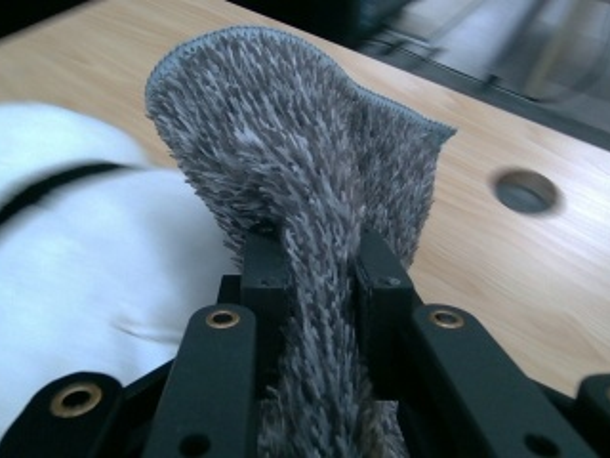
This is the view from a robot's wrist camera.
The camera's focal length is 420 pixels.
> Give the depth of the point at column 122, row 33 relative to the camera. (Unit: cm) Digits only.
47.3
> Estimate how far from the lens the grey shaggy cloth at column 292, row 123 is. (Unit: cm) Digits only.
9.9
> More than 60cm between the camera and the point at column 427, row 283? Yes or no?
No.
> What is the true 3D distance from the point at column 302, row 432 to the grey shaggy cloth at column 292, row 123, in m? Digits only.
0.066
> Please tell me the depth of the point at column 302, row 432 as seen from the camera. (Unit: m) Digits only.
0.074
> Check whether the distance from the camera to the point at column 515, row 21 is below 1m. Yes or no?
No.
